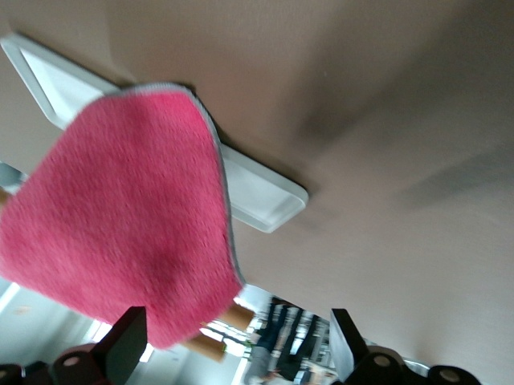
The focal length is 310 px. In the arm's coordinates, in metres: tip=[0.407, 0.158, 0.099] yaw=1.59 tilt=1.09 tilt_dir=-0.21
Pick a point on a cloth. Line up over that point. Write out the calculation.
Cloth: at (118, 224)
Spot straight below the gripper: (303, 163)
Error right in the picture ≈ -0.090 m
Error up in the picture ≈ -0.004 m
Picture right, in the arm's axes = (cos(yaw), sin(yaw)) = (cos(1.59), sin(1.59)) = (-0.019, 1.000)
Picture up, in the arm's axes = (-sin(yaw), cos(yaw)) = (-1.000, -0.019)
Move = error right * picture right + error up * picture up = -0.090 * (-0.019, 1.000) + (-0.004) * (-1.000, -0.019) = (0.006, -0.090) m
Goal = tip + move = (0.407, 0.158) + (0.006, -0.090) = (0.413, 0.068) m
Distance to move = sqrt(0.006^2 + (-0.090)^2) = 0.090 m
Lined up before the move (within 0.02 m)? 0.090 >= 0.02, so no
